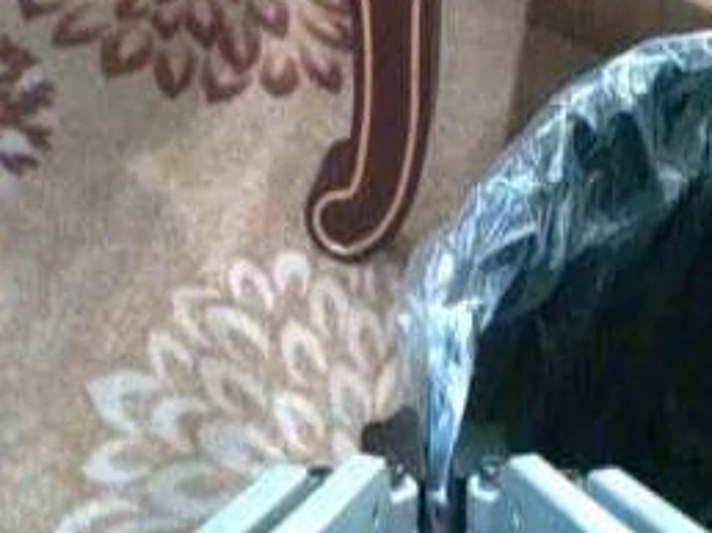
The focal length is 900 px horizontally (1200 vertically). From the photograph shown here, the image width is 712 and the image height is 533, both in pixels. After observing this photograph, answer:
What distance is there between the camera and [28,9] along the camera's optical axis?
0.960 metres

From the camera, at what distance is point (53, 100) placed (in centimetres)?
89.3

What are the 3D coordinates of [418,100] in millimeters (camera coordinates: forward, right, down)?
(746, 53, -106)

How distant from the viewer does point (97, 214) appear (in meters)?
0.822

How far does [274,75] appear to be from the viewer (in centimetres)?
98.9

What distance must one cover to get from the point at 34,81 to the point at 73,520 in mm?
387

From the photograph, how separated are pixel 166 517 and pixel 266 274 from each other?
0.211m

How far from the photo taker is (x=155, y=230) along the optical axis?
2.706ft

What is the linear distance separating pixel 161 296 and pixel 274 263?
10.6cm

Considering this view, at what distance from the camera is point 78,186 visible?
0.837 m

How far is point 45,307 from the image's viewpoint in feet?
2.473

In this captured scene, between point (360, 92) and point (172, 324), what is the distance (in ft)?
0.711

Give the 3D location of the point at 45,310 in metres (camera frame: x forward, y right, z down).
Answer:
(0.751, -0.255, 0.025)

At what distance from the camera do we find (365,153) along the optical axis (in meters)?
0.780

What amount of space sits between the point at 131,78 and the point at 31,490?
1.246ft

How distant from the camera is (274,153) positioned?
91.5 cm

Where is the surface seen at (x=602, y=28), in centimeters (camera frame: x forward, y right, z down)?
(120.1, 34.0, -24.7)
